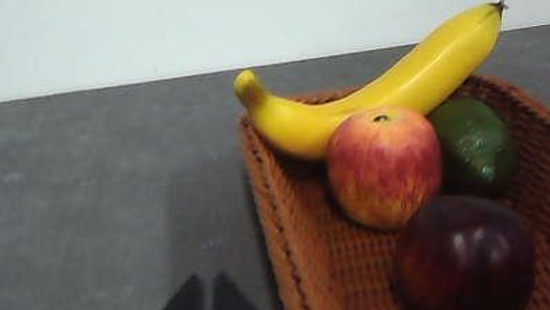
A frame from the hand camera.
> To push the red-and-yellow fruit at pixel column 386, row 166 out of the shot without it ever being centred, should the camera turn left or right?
left
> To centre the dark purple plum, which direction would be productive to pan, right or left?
right
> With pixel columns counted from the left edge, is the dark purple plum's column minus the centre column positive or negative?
positive
